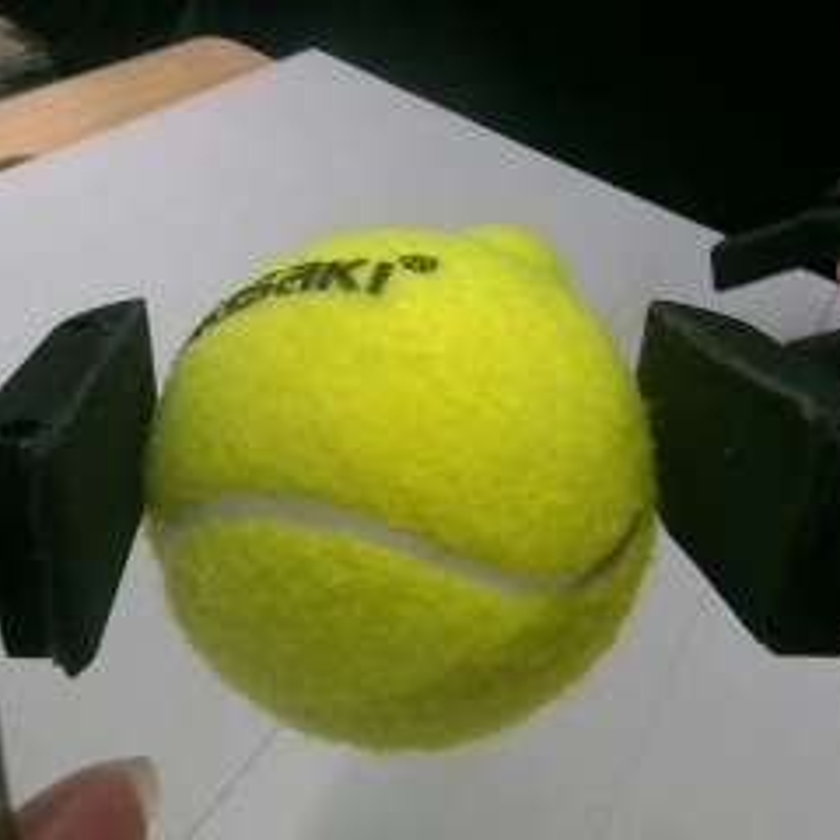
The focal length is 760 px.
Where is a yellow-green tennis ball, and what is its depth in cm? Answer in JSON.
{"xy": [400, 477], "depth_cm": 7.6}
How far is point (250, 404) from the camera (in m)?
0.08
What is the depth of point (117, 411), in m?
0.09
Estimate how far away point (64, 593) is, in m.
0.08
